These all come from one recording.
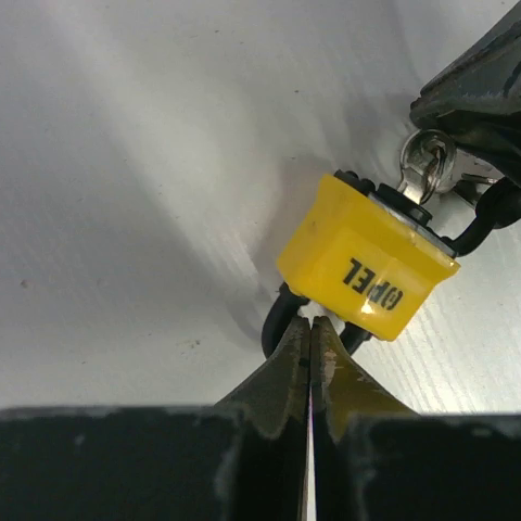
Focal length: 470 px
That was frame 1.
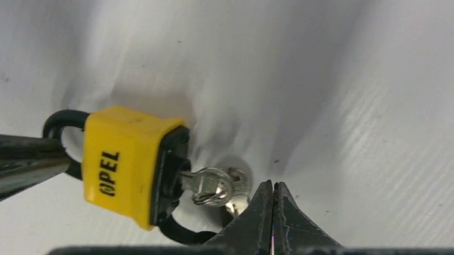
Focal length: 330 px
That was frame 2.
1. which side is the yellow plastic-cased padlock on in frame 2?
left
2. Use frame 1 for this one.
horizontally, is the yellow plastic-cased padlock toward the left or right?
right
